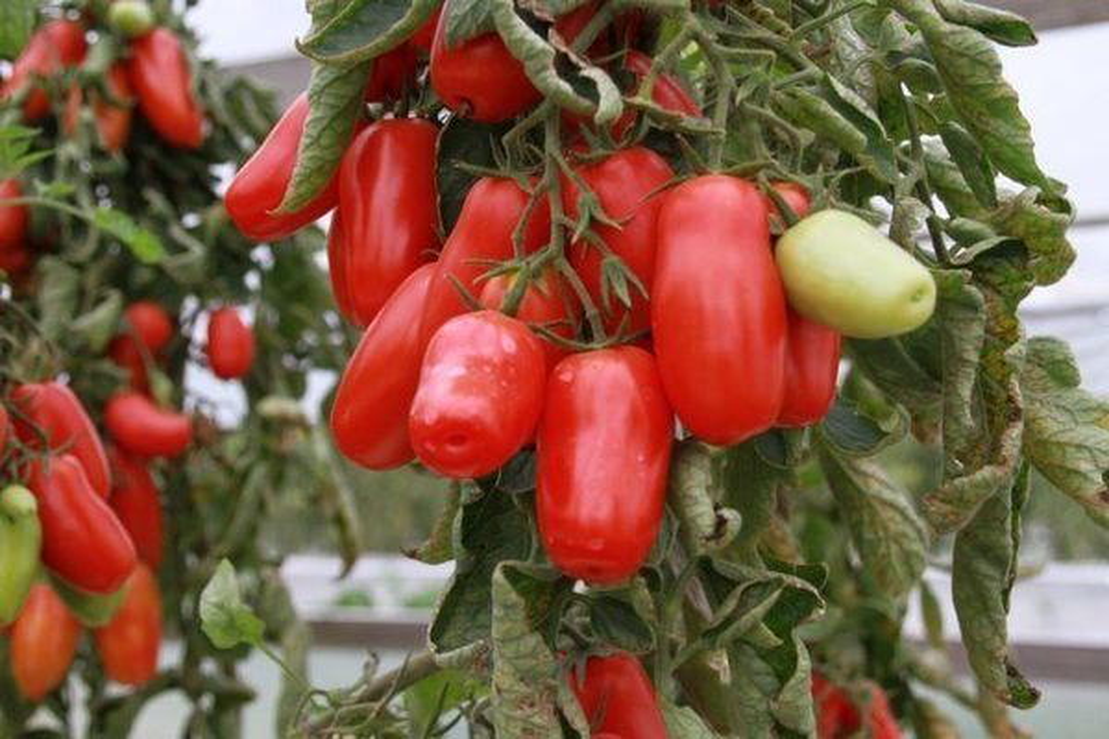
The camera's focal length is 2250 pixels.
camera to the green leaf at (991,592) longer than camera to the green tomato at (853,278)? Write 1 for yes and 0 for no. 1
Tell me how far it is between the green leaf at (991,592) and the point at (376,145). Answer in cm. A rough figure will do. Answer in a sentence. A straight line from the green leaf at (991,592) to the point at (376,145) would be 28 centimeters long.
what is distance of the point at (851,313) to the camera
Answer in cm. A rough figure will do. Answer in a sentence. In camera coordinates, the point at (851,313) has a depth of 72 centimeters.
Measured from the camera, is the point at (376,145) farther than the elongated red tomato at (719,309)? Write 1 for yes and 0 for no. 1
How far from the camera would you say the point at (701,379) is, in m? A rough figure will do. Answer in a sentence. The point at (701,379) has a depth from the camera of 0.73 meters.
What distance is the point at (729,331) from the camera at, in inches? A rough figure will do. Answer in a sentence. Seen from the camera, the point at (729,331) lies at a depth of 29 inches.
